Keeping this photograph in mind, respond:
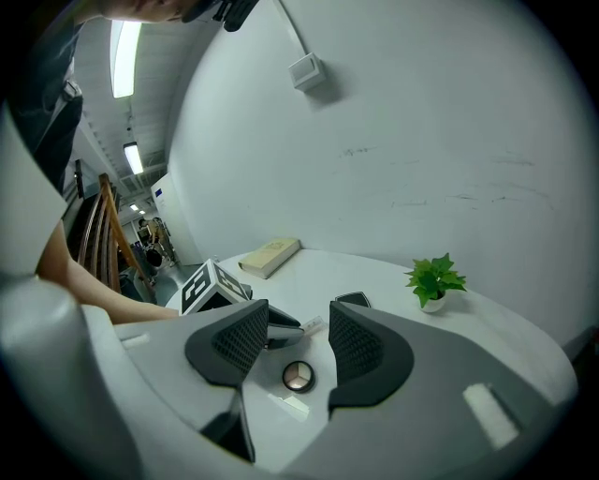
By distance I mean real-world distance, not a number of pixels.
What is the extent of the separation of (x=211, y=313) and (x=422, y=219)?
43.5 cm

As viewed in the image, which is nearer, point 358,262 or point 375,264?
point 375,264

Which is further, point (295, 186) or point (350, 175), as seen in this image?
point (295, 186)

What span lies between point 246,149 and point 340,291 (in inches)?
26.46

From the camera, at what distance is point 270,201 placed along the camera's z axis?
0.60 meters

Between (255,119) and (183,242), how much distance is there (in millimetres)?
3365

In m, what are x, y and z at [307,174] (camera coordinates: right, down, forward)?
(0.024, -0.202, 0.446)

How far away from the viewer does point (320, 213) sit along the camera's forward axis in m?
0.48

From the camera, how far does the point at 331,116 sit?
31.8cm

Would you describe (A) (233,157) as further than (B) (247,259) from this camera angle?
Yes

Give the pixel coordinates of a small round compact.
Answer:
(298, 377)

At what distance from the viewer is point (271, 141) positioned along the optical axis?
0.47 meters

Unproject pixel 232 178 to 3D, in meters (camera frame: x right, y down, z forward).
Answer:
(-0.384, -0.324, 0.726)

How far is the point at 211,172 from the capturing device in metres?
0.87

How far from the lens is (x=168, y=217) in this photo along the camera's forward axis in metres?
2.49

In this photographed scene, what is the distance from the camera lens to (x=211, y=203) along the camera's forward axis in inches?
42.70

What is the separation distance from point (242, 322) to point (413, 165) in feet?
1.36

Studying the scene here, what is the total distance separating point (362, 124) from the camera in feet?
0.94
